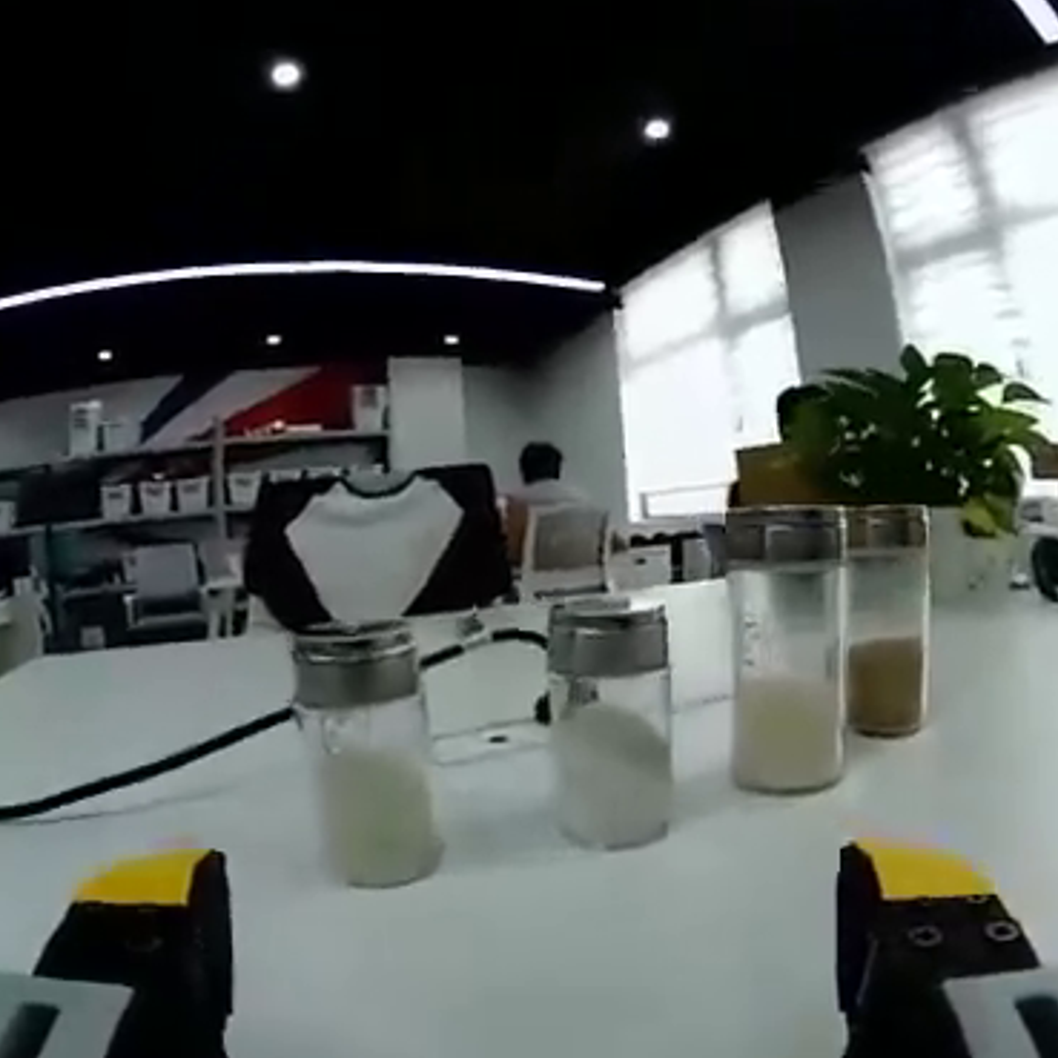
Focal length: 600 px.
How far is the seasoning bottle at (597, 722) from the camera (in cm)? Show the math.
Real size ≈ 4.3 cm
Edges: (550, 724), (668, 720)
Apparent size = sqrt((668 - 550)^2 + (724 - 720)^2) = 118 px
Distance = focal length * real size / apparent size = 600 * 4.3 / 118 = 21.9 cm
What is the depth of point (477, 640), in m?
0.33
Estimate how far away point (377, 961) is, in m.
0.15
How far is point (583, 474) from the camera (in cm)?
487.1
